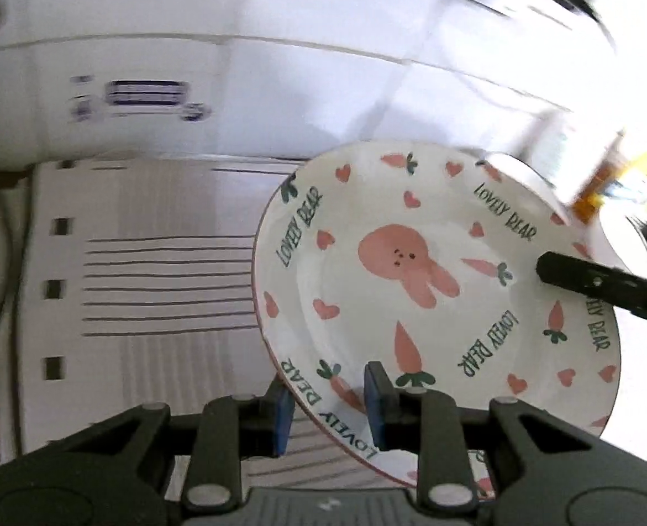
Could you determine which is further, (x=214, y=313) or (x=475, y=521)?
(x=214, y=313)

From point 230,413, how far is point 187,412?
0.15 metres

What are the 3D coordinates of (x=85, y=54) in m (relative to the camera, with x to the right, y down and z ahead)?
(-0.146, -0.130, 0.201)

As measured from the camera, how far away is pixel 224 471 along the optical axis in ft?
0.22

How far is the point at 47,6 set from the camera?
0.16m

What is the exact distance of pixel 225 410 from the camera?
0.299ft

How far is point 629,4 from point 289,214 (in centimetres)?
37.1

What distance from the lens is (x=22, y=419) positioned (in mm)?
182

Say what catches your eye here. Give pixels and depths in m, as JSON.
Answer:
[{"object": "white plate", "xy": [432, 282], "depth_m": 0.180}, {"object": "striped mat", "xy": [145, 269], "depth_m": 0.256}]

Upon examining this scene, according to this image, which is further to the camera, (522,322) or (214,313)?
(214,313)

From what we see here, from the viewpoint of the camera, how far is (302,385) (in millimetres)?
126

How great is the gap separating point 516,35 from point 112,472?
366 millimetres

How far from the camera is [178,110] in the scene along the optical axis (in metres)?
0.27

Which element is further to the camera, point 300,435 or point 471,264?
point 300,435

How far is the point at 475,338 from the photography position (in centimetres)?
17.3

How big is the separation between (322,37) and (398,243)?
0.531 ft

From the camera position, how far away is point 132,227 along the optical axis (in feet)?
0.88

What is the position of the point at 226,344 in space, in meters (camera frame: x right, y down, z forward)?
(-0.061, 0.050, 0.251)
